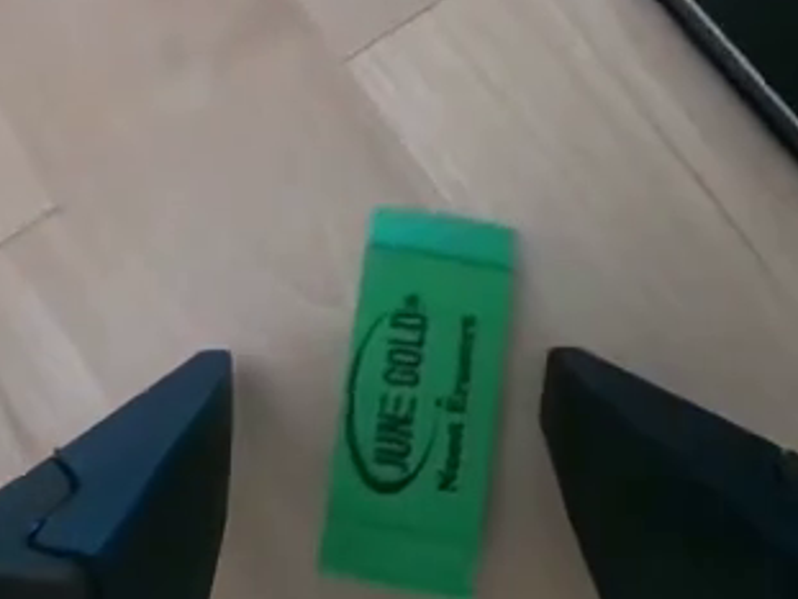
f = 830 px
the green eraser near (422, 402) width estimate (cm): 2
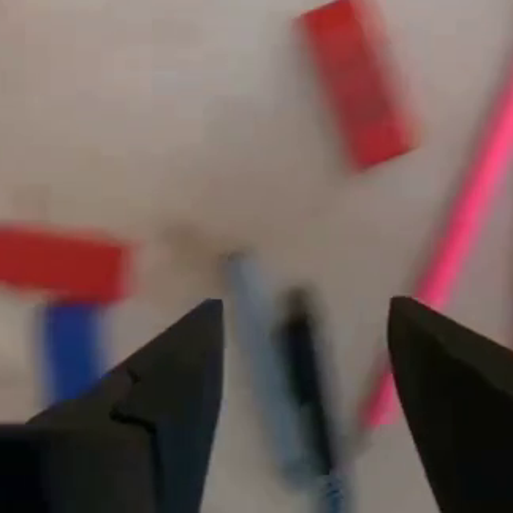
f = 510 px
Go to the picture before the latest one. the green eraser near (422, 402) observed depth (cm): 10
